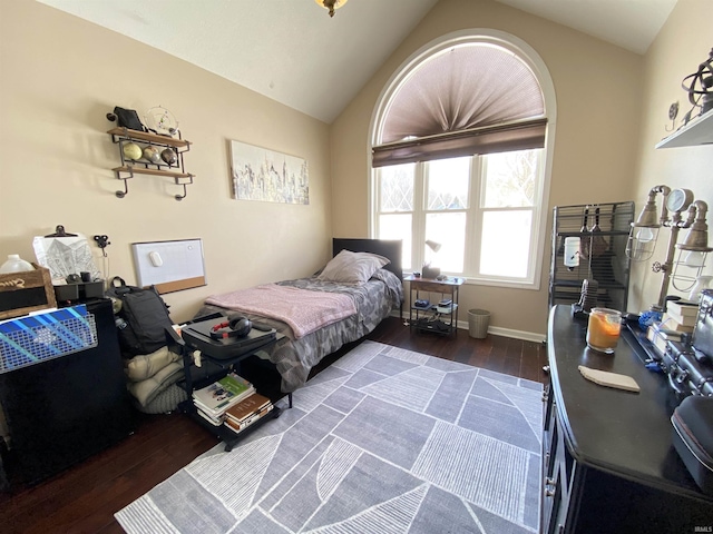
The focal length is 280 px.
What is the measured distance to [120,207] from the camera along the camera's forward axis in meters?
2.07

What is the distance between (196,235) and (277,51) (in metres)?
1.87

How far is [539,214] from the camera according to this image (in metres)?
2.82

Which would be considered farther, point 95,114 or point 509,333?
point 509,333

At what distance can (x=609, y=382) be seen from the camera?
32.1 inches

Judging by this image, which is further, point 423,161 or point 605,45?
point 423,161

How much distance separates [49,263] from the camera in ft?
5.61

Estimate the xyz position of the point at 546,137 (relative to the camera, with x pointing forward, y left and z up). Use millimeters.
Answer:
(2678, -1808, 1236)

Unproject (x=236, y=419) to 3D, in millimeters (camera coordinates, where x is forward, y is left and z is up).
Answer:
(1686, 718, -918)

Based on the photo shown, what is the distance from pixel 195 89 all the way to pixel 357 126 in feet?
6.34

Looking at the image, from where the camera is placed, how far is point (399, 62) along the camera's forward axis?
3322 millimetres

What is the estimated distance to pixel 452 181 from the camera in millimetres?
3309

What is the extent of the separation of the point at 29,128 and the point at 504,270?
3979mm

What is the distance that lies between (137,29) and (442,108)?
284cm

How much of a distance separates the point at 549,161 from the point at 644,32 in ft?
3.19

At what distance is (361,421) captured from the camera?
6.09ft

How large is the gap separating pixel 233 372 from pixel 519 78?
3.77 meters

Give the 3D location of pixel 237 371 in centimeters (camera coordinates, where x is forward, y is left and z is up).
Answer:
(212, 89, -78)

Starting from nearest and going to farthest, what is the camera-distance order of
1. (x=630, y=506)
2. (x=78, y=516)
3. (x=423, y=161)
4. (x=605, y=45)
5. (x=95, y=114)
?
(x=630, y=506)
(x=78, y=516)
(x=95, y=114)
(x=605, y=45)
(x=423, y=161)

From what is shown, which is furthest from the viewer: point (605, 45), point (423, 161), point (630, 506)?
point (423, 161)

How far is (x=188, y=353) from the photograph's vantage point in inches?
70.3

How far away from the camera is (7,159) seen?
1610 millimetres

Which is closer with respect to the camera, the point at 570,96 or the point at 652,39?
the point at 652,39
